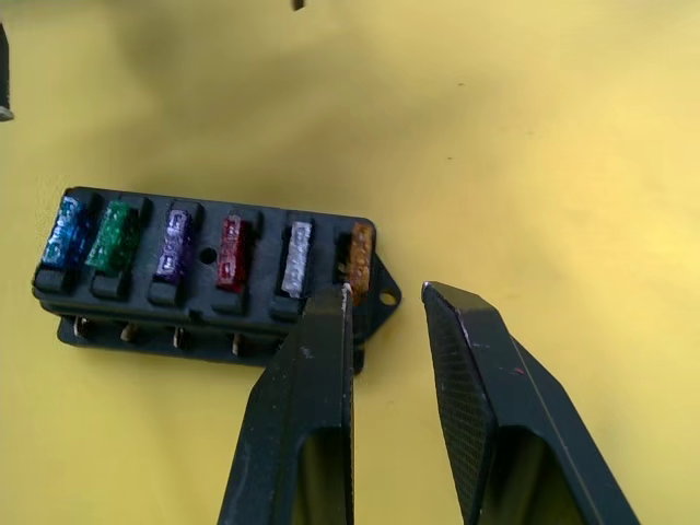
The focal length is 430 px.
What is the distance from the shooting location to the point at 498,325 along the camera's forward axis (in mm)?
74

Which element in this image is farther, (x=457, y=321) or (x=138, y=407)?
(x=138, y=407)

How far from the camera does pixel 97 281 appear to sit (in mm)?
115

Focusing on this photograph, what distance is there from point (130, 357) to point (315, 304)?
3.31 inches

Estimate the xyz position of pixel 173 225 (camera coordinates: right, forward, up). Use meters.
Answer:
(-0.050, 0.122, 0.010)

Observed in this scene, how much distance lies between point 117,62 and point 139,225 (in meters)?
0.087

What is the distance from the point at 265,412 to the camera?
6.2 cm

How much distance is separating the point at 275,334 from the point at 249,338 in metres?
0.013

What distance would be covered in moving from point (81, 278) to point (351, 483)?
9.5 cm

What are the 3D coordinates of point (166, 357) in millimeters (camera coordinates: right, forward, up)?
(-57, 135, -30)

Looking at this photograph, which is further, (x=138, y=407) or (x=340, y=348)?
(x=138, y=407)

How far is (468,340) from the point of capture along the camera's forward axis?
0.070 meters

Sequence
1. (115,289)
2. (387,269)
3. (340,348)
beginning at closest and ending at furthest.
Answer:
(340,348), (115,289), (387,269)

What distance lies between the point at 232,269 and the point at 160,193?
5.8 cm

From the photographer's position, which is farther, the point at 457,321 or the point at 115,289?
the point at 115,289

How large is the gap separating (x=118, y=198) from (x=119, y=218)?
0.40 inches

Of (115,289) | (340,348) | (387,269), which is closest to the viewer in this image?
(340,348)

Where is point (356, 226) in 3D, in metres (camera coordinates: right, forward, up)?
(0.002, 0.125, 0.009)

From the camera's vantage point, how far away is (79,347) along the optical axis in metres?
0.135

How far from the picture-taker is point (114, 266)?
4.56 inches

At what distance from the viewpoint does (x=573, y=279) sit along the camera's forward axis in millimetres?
149

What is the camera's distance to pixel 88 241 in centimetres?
12.1

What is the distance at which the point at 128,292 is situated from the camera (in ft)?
0.387
